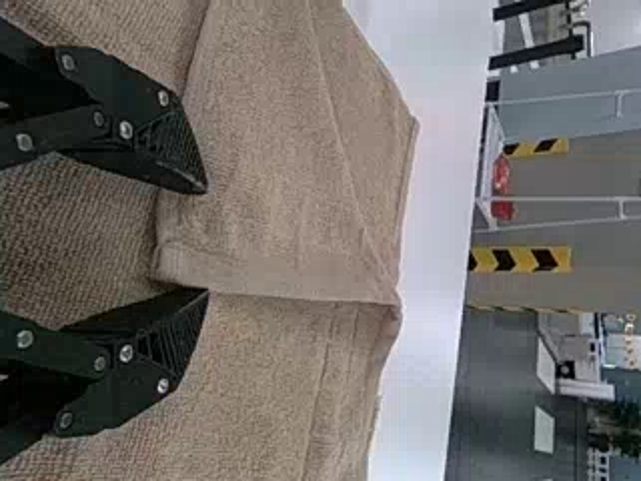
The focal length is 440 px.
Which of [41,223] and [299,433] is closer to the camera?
[41,223]

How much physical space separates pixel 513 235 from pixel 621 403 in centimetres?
1362.5

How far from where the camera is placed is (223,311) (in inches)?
9.23

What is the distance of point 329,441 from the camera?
281 mm

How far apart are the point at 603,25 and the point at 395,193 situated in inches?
227.62

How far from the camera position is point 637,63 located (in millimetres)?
2175

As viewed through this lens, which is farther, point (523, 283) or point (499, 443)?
point (499, 443)

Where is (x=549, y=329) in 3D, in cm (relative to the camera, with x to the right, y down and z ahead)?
(340.4, 132.6, 616.1)

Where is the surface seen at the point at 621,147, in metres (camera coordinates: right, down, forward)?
(1.457, -0.451, 1.966)

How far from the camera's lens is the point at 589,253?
6.063ft

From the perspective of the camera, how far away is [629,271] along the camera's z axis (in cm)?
181.4

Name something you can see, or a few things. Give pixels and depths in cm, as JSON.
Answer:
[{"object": "towel", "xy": [279, 181], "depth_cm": 26.0}]

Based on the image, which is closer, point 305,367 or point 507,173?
point 305,367

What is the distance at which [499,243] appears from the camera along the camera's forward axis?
2084 mm

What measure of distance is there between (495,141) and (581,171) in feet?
1.459

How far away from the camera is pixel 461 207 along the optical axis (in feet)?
1.828

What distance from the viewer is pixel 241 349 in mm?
239

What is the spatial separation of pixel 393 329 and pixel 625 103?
7.570 feet
